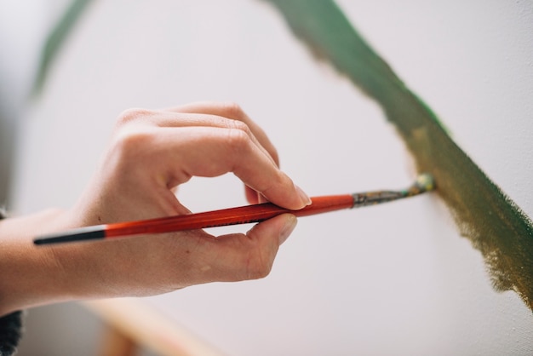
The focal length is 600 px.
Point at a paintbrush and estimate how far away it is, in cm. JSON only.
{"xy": [234, 215], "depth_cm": 27.3}
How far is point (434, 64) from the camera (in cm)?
33.2
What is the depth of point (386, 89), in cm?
35.5
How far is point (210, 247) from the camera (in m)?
0.283
